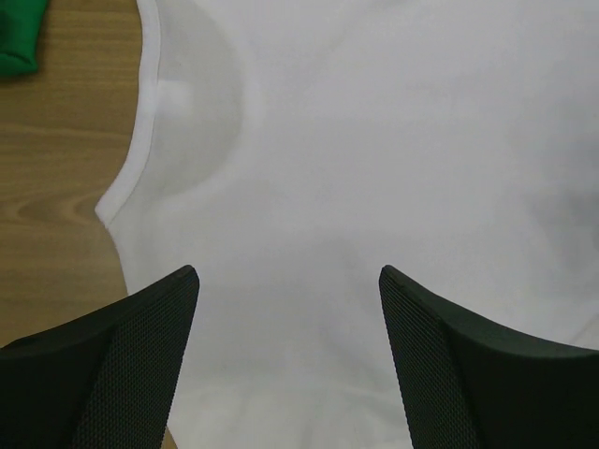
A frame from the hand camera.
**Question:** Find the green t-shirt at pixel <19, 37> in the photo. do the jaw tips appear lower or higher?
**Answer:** In the photo, the jaw tips appear lower than the green t-shirt at pixel <19, 37>.

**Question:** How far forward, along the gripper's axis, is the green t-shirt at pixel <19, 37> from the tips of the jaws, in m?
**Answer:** Around 0.168 m forward.

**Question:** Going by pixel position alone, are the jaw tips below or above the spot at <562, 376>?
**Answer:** In the frame, the jaw tips are above the spot at <562, 376>.

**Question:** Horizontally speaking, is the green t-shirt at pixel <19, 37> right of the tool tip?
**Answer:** No.

